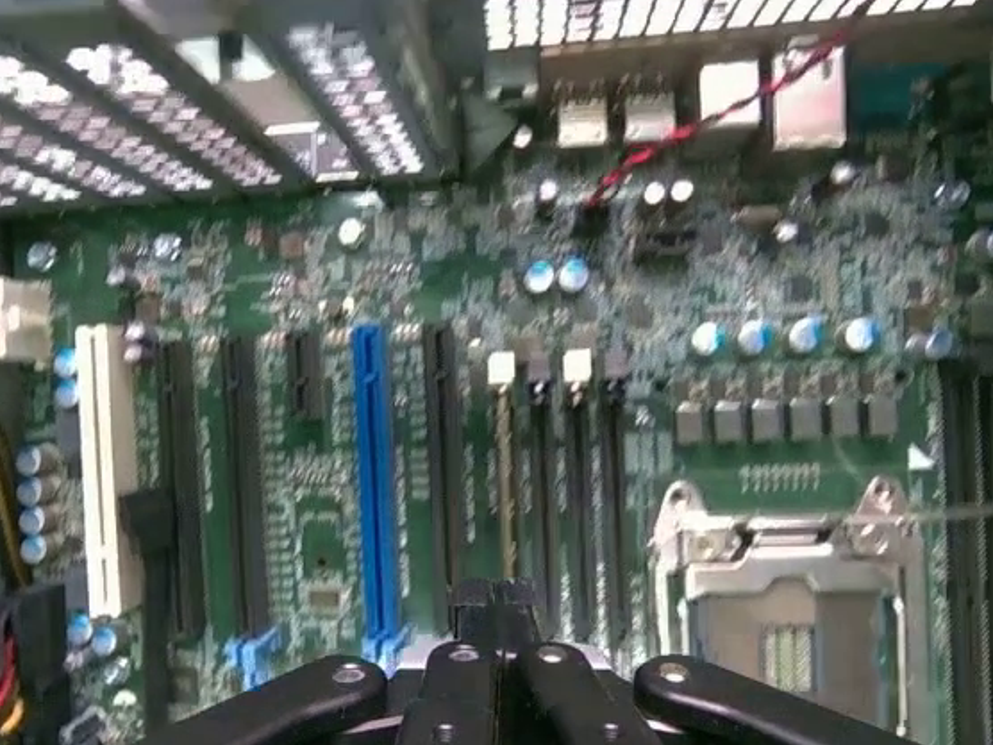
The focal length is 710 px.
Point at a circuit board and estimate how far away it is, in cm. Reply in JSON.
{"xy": [704, 390], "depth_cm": 20.2}
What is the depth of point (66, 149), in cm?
16.8
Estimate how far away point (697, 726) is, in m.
0.094
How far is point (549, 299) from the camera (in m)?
0.207
